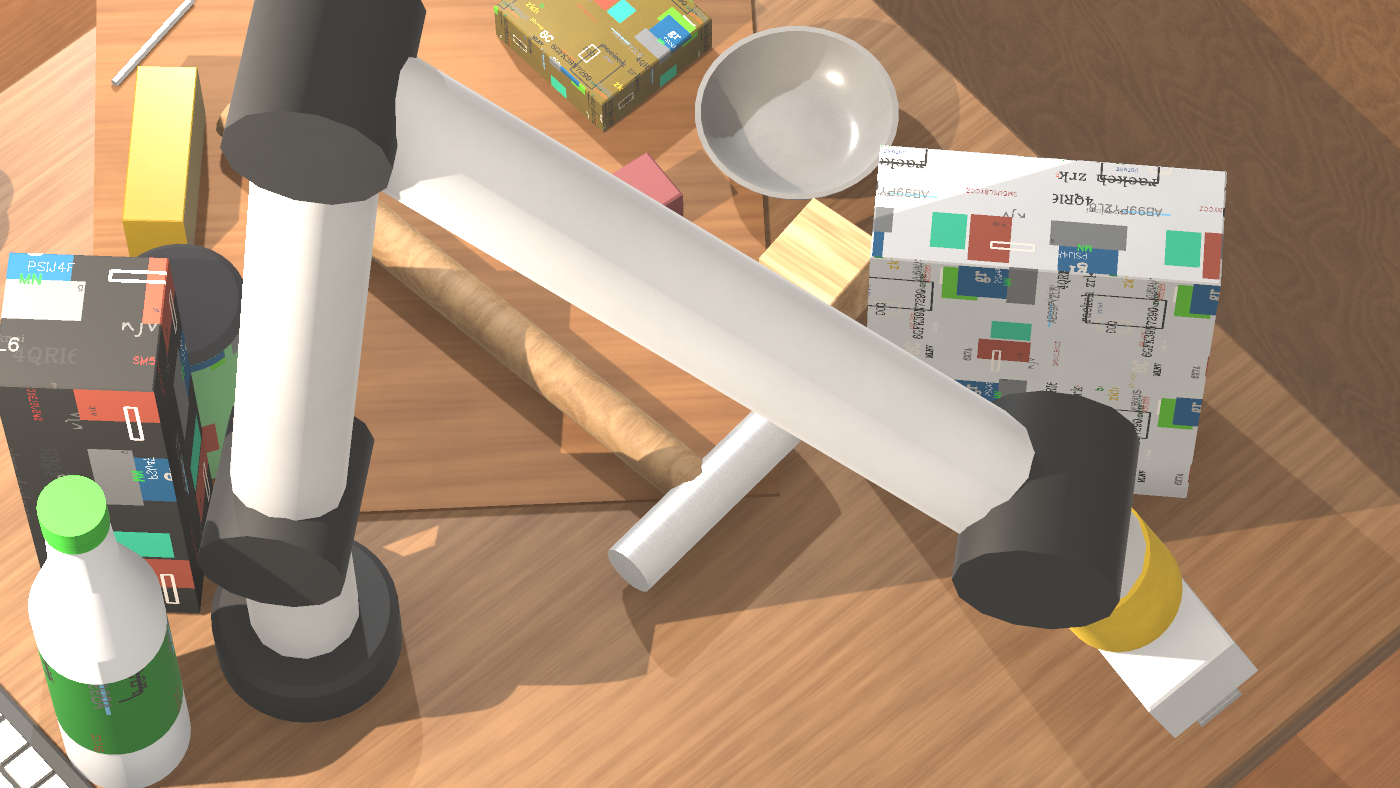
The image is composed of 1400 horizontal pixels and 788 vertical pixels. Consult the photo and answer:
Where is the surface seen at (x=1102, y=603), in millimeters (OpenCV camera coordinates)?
(162, 84, 2069)

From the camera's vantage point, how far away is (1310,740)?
10.339 ft

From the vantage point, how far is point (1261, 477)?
2.493 m

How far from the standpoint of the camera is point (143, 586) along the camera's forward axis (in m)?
2.294

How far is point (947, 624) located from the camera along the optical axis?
8.057 feet

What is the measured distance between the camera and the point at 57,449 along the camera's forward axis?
2.317m

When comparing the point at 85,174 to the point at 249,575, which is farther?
the point at 85,174

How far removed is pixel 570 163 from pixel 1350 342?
105.4 centimetres

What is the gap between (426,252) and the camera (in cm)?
252.4

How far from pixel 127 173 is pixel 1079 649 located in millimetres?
520

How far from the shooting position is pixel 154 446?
2311mm

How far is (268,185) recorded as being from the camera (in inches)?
79.05

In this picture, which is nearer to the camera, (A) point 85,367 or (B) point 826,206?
(A) point 85,367

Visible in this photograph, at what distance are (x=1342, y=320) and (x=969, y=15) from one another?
0.318 metres

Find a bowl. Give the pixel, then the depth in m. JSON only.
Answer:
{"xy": [796, 112], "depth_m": 2.586}

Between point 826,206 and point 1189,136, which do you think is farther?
point 1189,136

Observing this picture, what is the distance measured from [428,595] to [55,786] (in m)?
0.202

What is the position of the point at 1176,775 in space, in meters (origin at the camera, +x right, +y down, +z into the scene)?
(0.223, 0.179, 2.417)
